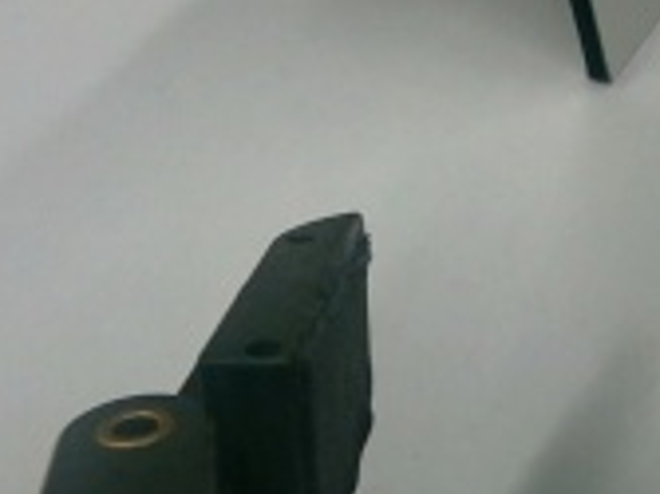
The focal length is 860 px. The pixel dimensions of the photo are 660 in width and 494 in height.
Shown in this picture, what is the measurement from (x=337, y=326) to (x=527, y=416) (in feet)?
0.186

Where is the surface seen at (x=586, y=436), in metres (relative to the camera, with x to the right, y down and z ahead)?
(0.041, 0.031, 0.132)

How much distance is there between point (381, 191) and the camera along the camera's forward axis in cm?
17.0

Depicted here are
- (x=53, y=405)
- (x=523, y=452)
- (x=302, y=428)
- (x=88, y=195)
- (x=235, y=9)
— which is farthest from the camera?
(x=235, y=9)

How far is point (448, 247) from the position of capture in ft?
0.521

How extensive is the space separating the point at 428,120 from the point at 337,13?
0.134 ft

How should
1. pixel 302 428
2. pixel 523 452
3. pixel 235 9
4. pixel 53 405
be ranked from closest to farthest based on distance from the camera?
1. pixel 302 428
2. pixel 523 452
3. pixel 53 405
4. pixel 235 9

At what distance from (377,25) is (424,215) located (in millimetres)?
55

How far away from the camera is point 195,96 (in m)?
0.196

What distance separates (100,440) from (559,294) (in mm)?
93

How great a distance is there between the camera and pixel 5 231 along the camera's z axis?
0.611ft

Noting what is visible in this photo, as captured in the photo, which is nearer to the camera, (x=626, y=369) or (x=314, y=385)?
(x=314, y=385)

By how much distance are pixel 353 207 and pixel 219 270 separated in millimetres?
28

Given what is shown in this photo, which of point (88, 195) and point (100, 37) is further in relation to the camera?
point (100, 37)

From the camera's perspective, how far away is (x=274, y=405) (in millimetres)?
80

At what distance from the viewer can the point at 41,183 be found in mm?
192

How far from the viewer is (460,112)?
0.177 meters

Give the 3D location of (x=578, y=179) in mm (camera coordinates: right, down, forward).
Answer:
(48, -13, 161)

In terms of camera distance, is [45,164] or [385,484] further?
[45,164]

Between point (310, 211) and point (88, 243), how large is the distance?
1.74 inches

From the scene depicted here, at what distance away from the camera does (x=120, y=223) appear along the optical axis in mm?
180

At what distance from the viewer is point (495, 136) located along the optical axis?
17.2cm

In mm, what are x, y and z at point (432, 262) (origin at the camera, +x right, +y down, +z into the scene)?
(19, 3, 158)
